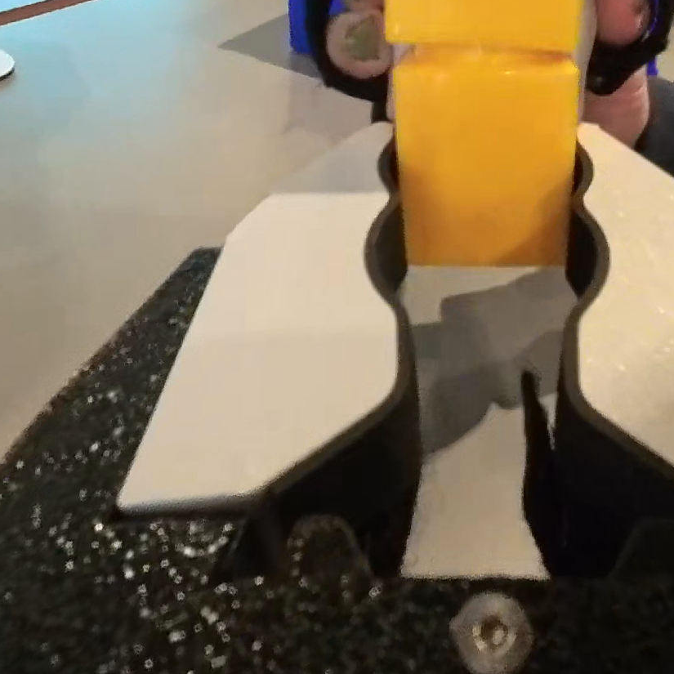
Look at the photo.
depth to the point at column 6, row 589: 7.0 centimetres
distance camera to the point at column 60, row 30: 48.8 centimetres
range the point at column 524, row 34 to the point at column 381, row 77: 6.3 centimetres
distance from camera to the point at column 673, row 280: 8.1 centimetres
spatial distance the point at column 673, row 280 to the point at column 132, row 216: 29.9 centimetres
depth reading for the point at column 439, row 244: 11.8 centimetres
